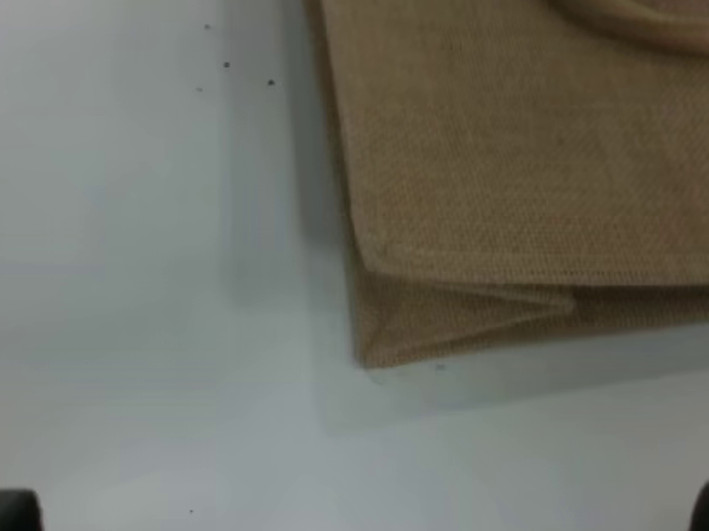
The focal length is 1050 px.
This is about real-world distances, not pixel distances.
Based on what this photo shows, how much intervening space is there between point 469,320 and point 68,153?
18.9 cm

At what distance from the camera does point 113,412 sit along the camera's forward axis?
382 mm

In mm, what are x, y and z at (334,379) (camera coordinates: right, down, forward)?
(-7, 43, 392)

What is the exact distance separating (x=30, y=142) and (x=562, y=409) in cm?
24.8

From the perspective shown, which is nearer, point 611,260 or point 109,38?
point 611,260

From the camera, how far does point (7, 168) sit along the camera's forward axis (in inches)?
17.39

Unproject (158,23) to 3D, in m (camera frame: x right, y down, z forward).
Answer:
(-0.091, -0.112, 0.491)

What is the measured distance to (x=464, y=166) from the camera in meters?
0.388

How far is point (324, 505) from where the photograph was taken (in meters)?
0.365

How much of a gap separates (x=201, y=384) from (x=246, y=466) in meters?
0.037

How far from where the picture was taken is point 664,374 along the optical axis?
1.307ft

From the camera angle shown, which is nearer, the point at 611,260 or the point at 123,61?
the point at 611,260

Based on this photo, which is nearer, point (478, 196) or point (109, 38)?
point (478, 196)

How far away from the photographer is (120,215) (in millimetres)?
430

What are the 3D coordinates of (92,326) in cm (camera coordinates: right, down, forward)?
(-10.1, 2.3, 40.1)

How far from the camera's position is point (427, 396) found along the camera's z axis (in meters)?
0.389

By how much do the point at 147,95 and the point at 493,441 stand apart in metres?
0.217

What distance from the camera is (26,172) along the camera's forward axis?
1.446 ft

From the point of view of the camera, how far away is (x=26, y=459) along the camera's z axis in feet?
1.217

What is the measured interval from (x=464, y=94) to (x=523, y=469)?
0.481 feet

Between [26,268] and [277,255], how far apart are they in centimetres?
9.9
